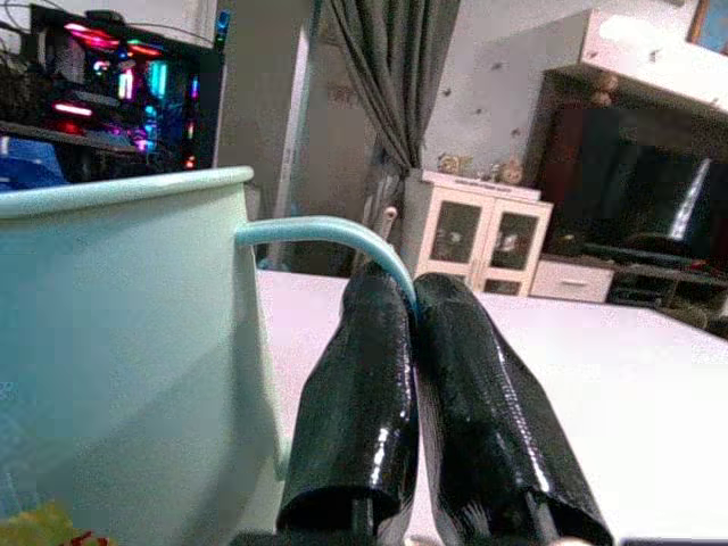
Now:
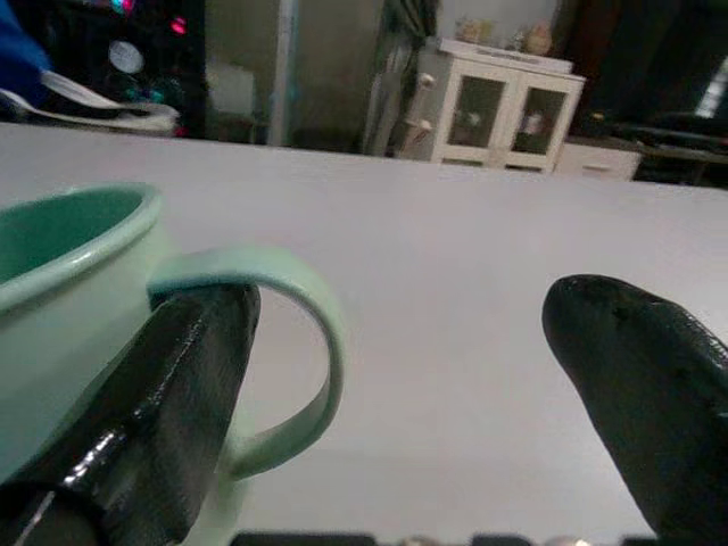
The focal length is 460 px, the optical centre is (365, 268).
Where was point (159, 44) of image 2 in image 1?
hidden
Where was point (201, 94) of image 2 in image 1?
hidden
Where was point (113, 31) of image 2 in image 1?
[136, 170]
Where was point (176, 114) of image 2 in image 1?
hidden
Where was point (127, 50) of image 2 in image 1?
hidden
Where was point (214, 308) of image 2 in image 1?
on the gripper
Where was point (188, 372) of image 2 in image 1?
on the gripper
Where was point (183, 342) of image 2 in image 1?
on the gripper
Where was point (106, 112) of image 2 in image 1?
hidden
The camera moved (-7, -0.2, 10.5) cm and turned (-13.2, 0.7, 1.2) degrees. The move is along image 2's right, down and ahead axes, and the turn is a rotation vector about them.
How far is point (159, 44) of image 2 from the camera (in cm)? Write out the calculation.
Match in image 1: hidden, so can't triangulate
Depth: about 82.5 cm
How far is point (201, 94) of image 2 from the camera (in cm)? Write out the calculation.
Match in image 1: hidden, so can't triangulate
Depth: about 86.6 cm
